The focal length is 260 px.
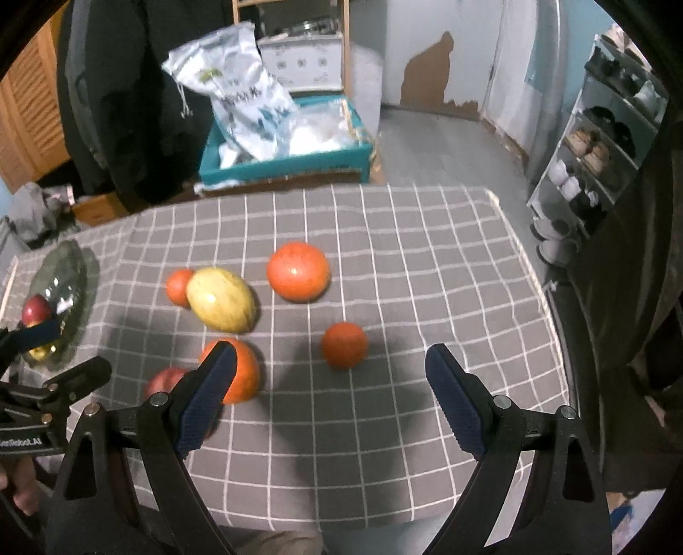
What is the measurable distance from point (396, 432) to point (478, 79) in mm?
1852

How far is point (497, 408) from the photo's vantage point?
0.063 metres

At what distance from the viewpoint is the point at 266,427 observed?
21.7 centimetres

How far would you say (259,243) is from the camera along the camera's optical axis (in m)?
0.334

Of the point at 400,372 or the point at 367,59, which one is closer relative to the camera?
the point at 400,372

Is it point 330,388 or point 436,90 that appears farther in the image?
point 436,90

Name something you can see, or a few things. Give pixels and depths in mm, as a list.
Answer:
- small dark orange [344,344]: 234 mm

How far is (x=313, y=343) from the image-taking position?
0.274 metres

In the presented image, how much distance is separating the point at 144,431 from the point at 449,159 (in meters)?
1.318

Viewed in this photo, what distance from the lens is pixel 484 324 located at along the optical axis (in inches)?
10.26

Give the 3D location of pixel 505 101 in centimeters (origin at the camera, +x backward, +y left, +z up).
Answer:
(-107.5, -106.9, 107.0)

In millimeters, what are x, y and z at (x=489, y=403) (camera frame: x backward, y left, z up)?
(-66, -51, -41)

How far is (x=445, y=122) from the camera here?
1.291m

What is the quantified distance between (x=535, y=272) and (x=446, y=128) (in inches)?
38.96

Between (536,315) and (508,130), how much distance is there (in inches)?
62.18

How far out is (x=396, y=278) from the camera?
1.012 feet

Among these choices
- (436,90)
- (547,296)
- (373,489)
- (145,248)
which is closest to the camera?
(373,489)

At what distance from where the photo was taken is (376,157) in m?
0.500
